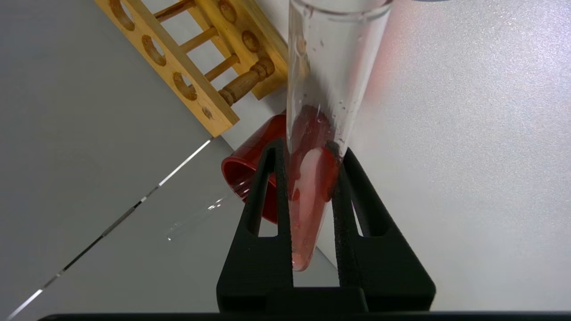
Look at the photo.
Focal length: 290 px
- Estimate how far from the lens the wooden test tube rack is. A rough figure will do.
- 247 mm
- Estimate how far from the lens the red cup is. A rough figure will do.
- 272 mm
